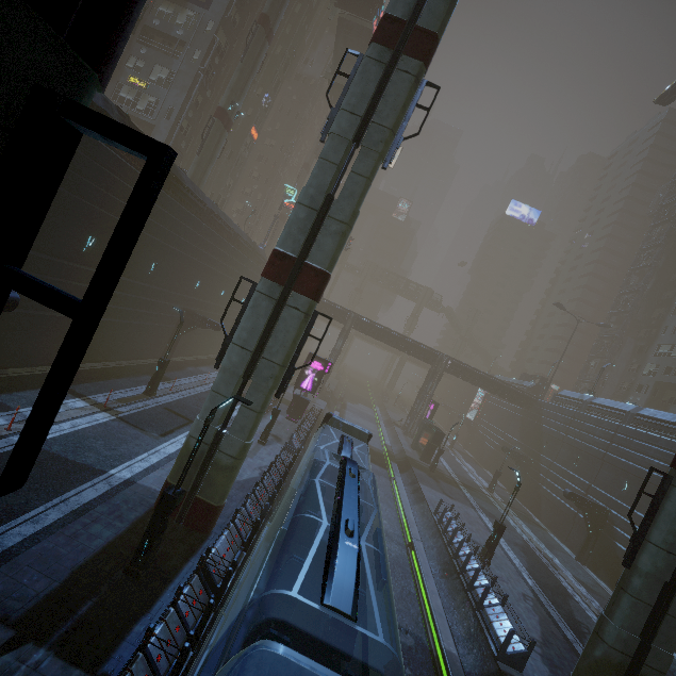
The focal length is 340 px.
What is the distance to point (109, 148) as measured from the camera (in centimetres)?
1672

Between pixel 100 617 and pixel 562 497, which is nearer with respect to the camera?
pixel 100 617

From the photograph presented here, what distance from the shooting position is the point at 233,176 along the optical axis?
46.2 meters

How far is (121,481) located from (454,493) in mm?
26911

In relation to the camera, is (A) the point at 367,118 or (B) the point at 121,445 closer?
(A) the point at 367,118

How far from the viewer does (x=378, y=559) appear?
7.42 meters

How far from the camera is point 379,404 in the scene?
228 ft

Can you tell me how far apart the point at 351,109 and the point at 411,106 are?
2.13 meters

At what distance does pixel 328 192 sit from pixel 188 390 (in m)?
19.3

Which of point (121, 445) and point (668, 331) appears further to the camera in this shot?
point (668, 331)

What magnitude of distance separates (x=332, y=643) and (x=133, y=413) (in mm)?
16443

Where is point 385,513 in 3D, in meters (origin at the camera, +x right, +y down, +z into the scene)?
(3.21, 11.81, 22.87)

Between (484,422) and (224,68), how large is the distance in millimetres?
59911

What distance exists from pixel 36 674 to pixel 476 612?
15380 millimetres

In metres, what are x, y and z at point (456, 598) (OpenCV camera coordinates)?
(5.58, 12.33, 16.06)

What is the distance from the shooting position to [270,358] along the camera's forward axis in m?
11.9

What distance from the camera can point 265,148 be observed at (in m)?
57.3

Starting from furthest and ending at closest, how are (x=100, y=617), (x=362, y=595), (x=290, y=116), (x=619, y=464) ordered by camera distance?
(x=290, y=116)
(x=619, y=464)
(x=100, y=617)
(x=362, y=595)

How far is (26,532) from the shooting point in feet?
30.1

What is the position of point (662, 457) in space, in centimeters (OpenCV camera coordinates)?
(2429, 893, 2546)

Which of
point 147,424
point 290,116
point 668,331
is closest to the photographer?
point 147,424

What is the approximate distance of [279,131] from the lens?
57.2 m

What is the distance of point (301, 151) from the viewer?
6789 centimetres
